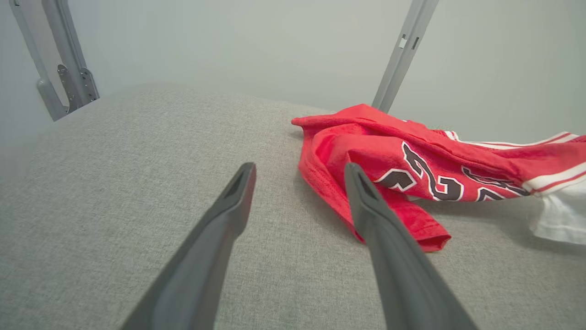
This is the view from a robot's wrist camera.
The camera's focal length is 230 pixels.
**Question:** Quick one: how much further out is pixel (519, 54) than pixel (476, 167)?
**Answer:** about 40.2 cm

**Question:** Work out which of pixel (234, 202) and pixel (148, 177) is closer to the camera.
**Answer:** pixel (234, 202)

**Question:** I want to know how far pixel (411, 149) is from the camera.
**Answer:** about 21.9 cm

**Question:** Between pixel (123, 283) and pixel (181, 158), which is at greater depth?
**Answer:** pixel (181, 158)

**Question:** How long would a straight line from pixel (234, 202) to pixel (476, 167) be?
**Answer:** about 25.4 cm

